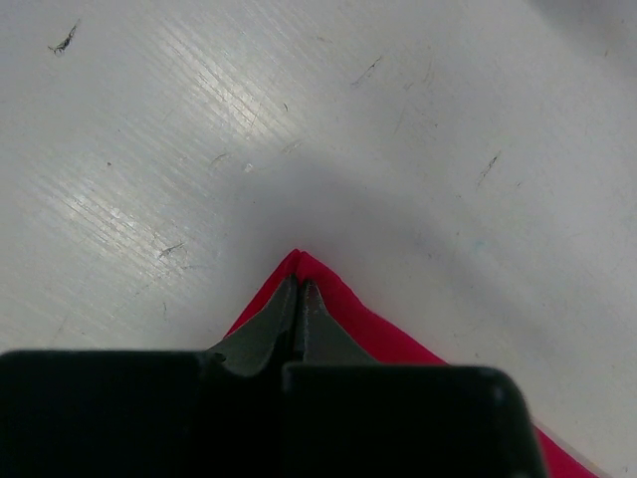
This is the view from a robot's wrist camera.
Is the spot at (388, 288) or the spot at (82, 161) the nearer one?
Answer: the spot at (82, 161)
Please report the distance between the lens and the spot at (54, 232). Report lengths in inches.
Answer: 5.6 inches
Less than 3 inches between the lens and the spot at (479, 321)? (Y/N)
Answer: N
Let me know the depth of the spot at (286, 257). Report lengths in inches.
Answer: 6.2 inches
